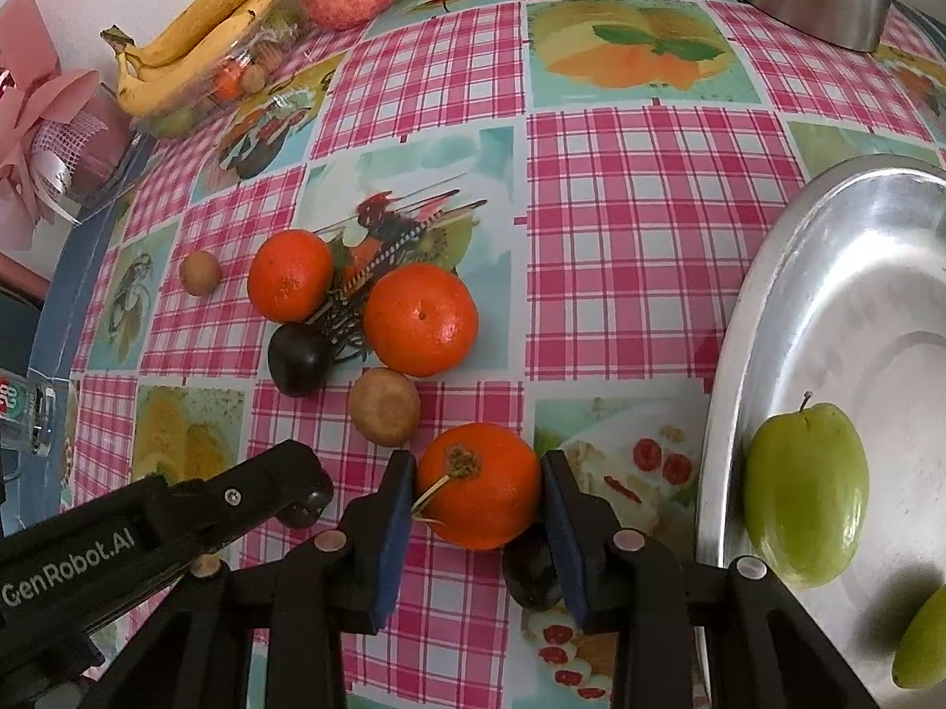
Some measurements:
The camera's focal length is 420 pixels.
Operator: Is the measured width of the small brown fruit at pixel [386, 405] above 10mm? Answer yes or no.
Robot: yes
Operator: If the robot picked up the small brown fruit at pixel [386, 405], which horizontal direction would it need to carry it to reach the green apple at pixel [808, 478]?
Robot: right
Operator: Is the small brown fruit at pixel [386, 405] farther from or closer to the camera than the green apple? State which.
Robot: farther
